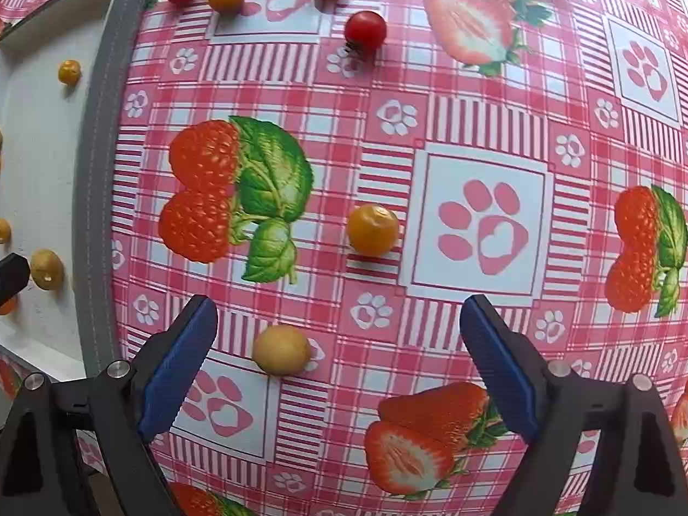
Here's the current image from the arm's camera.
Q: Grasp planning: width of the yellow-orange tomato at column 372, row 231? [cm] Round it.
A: 2 cm.
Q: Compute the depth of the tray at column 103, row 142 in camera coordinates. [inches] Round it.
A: 6 in.
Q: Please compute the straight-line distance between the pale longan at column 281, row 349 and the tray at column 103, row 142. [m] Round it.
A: 0.16 m.
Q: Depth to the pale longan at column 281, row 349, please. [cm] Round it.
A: 14 cm.
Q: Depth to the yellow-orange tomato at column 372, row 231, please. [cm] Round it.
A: 14 cm.
